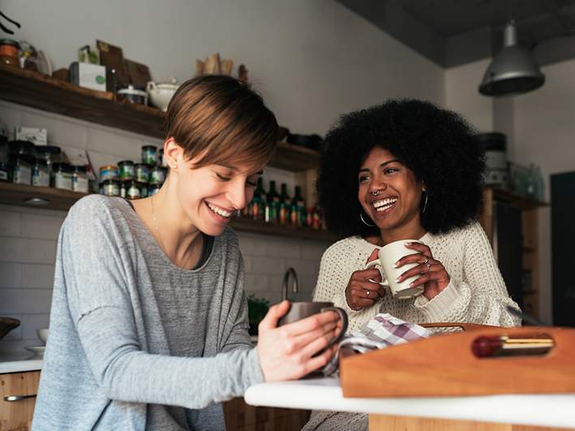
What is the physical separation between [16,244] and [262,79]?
2.02 metres

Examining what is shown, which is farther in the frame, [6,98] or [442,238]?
[6,98]

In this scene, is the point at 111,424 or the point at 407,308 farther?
the point at 407,308

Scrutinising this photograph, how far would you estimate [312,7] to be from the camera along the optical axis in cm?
464

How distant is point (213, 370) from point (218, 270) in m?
0.53

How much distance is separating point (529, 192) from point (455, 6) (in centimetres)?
181

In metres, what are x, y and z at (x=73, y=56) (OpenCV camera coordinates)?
(-1.01, -0.75, 2.97)

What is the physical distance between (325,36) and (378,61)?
0.78 m

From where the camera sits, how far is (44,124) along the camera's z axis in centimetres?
282

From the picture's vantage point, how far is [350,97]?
497 cm

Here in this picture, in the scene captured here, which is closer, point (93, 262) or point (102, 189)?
point (93, 262)

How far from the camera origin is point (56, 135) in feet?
9.40

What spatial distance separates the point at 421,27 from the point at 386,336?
533 cm

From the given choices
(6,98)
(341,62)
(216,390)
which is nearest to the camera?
(216,390)

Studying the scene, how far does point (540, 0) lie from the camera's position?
5.29 metres

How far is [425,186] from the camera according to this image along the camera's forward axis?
2.21 metres

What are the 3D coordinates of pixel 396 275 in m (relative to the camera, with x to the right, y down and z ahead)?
(0.28, 0.15, 1.61)

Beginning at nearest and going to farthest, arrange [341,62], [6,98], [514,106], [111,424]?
[111,424], [6,98], [341,62], [514,106]

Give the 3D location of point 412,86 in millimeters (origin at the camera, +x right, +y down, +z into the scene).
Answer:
(1146, -1183, 5757)

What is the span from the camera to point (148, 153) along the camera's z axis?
10.0 ft

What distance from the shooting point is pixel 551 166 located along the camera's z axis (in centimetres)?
606

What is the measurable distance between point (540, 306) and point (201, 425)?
213 inches

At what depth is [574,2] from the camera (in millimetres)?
5278
